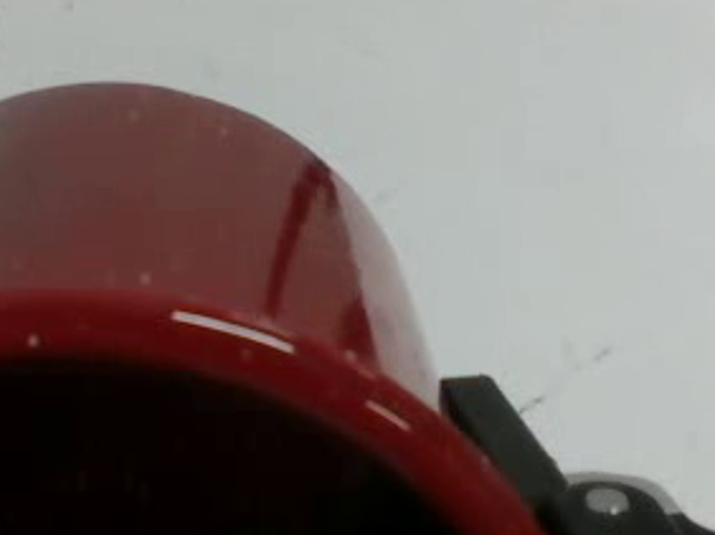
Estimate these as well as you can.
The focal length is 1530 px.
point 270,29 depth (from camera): 56.3 cm
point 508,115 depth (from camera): 54.5 cm
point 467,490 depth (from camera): 13.2 cm
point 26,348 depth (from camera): 12.2 cm
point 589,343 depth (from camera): 48.9 cm
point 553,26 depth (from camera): 57.4 cm
